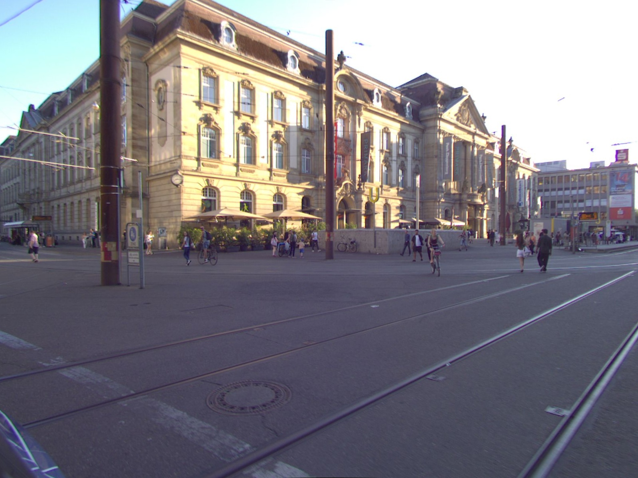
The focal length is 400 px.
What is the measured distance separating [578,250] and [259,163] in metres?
29.3

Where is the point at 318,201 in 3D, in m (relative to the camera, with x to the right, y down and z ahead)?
(0.02, -4.01, 43.58)

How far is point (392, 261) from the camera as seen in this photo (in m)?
22.4

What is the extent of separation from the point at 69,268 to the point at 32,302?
415 inches

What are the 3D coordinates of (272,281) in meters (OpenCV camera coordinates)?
(-1.50, 1.31, 12.85)

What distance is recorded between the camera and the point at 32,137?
213 feet

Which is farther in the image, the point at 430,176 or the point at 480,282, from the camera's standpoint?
the point at 430,176

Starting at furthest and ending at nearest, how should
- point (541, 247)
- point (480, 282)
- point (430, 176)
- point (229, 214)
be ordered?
point (430, 176), point (229, 214), point (541, 247), point (480, 282)

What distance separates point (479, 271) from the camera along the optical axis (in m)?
17.0

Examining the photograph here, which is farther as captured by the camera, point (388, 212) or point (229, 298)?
point (388, 212)

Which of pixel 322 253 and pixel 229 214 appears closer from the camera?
pixel 322 253

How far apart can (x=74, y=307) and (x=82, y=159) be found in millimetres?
47673

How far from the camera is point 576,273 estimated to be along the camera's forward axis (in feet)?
53.4

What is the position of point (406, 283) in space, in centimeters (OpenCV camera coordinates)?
(275, 134, 1238)

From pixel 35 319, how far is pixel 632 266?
79.9 ft

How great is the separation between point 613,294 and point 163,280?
1309 cm

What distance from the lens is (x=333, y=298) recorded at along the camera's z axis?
9.55 m

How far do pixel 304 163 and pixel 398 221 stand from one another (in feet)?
46.8

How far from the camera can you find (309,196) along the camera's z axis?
141 ft

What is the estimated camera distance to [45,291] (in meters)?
10.7

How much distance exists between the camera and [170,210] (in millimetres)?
33948

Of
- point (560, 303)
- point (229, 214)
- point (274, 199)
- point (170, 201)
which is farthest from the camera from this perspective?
point (274, 199)

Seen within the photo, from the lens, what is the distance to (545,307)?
8292 mm
